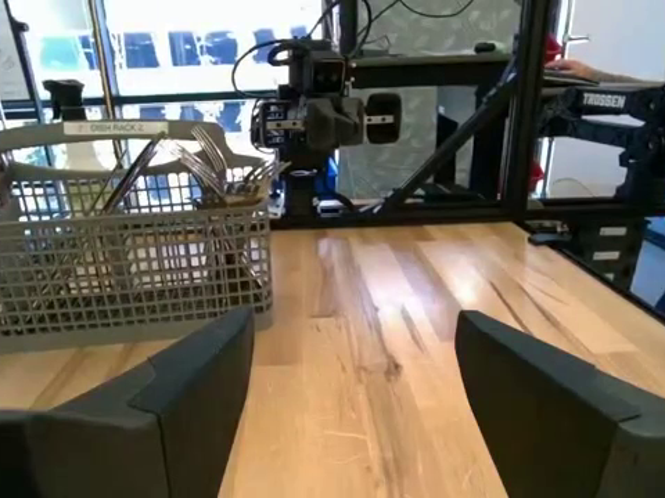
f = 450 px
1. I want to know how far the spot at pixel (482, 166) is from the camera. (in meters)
It's about 0.840 meters away.
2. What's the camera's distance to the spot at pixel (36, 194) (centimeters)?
Around 44.4 centimeters.
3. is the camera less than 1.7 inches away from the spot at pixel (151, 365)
No
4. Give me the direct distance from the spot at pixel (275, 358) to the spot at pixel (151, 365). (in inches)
approx 13.6 inches
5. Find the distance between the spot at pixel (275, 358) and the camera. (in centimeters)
About 40.5 centimeters from the camera.
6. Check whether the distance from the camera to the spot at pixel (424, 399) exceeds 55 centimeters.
No
